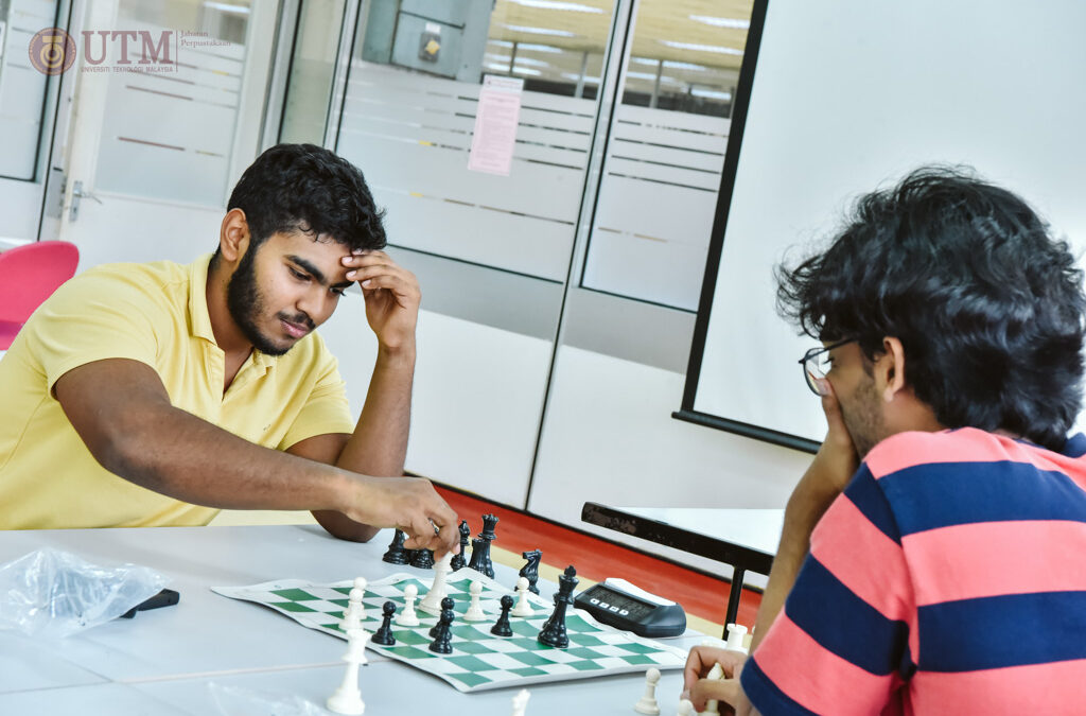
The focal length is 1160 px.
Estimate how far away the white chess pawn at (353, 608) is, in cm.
148.5
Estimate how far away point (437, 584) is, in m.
1.664
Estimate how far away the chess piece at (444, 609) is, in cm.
147.4
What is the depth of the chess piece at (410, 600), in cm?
155.9
